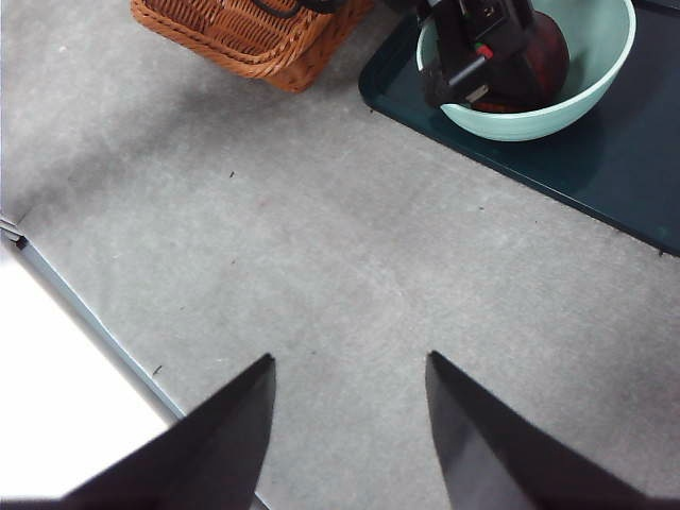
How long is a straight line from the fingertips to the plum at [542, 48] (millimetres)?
230
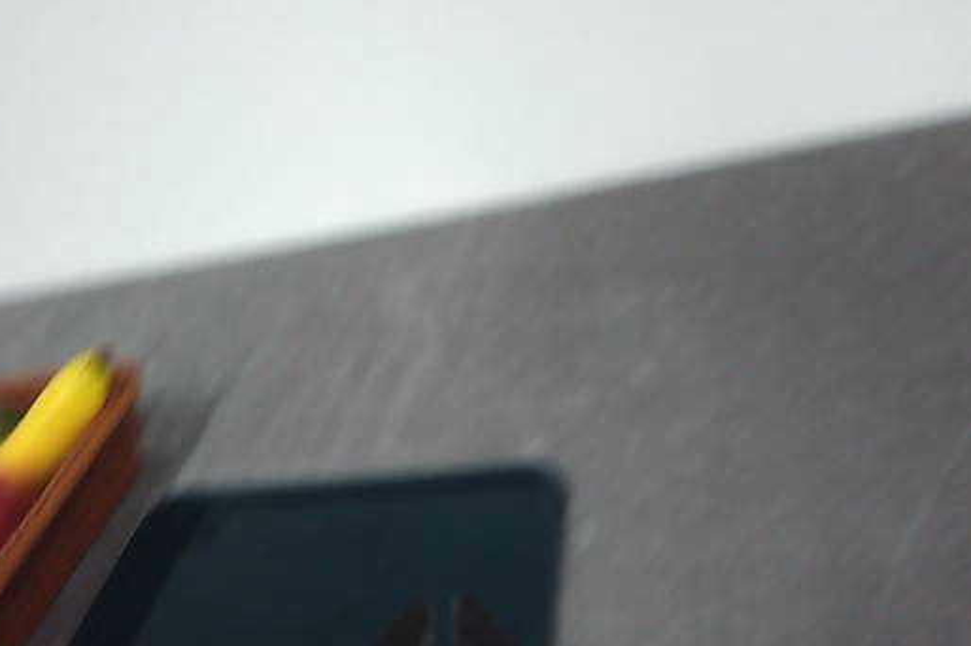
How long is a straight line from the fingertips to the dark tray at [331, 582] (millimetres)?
339
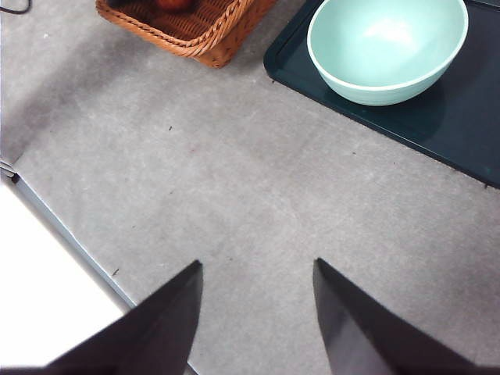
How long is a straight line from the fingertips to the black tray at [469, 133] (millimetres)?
248
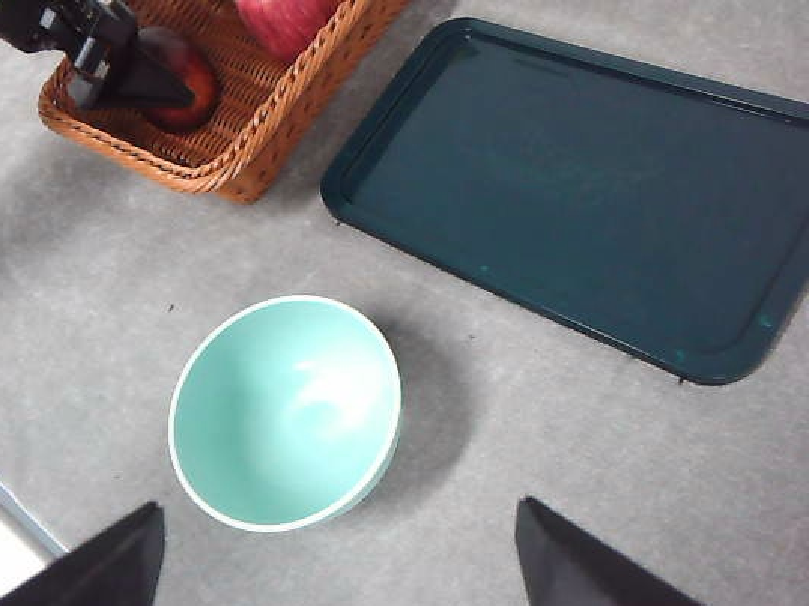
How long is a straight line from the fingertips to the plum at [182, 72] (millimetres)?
410
